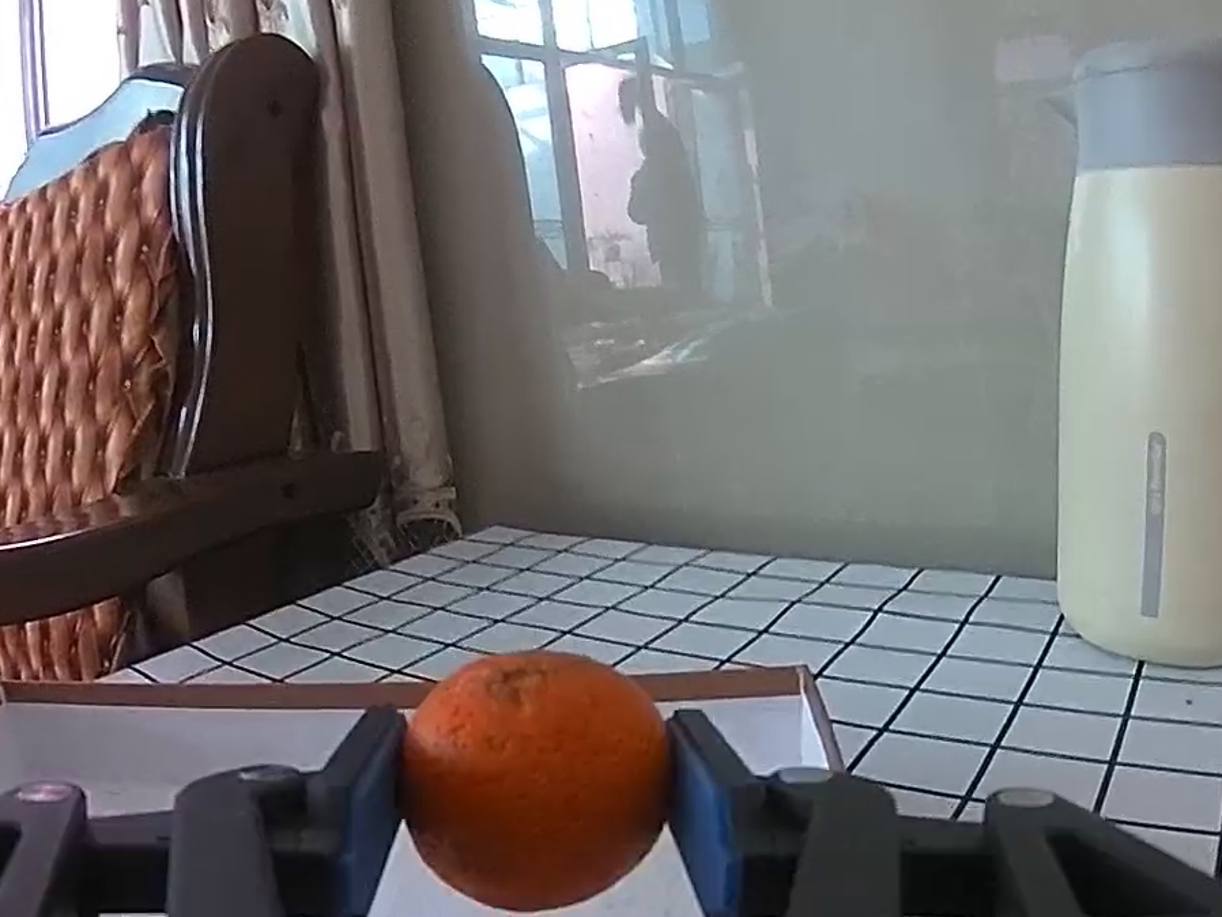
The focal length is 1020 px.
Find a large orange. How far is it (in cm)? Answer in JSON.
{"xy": [534, 761], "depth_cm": 11.8}
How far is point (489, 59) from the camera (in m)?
0.721
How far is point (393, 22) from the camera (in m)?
0.768
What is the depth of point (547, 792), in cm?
11.7
